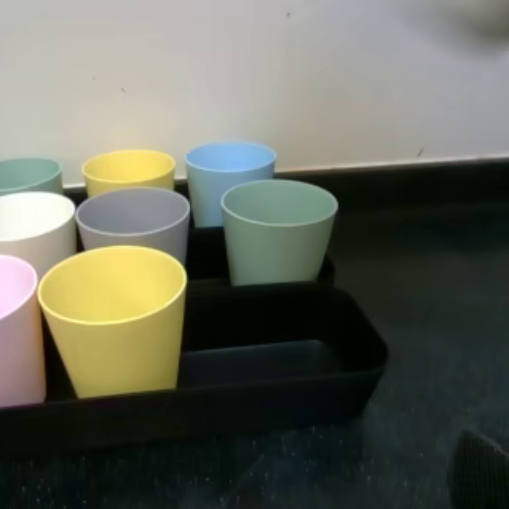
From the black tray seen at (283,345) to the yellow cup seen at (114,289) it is 12.2 centimeters.
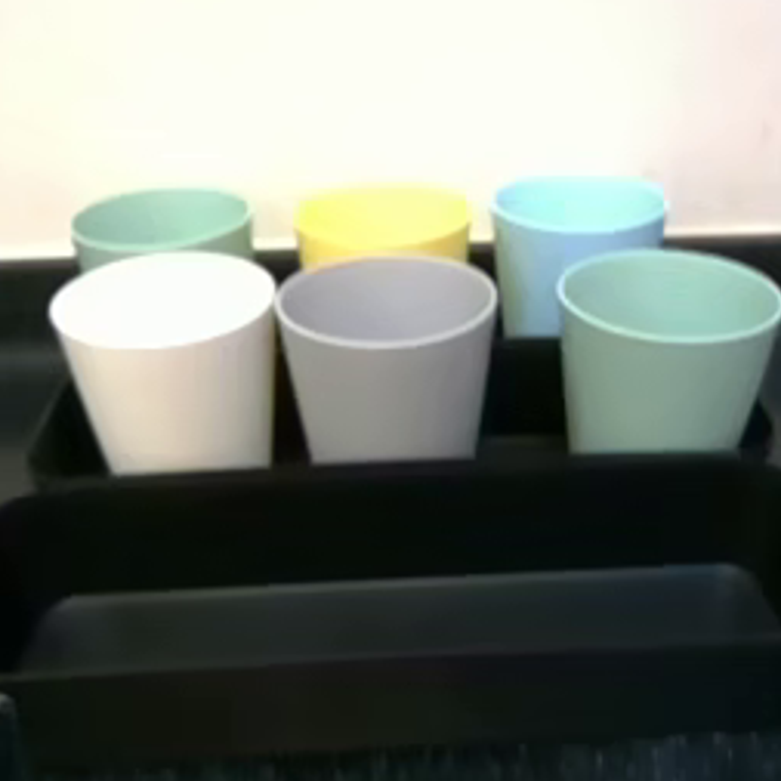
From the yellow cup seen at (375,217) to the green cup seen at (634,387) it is 15.2 centimeters.
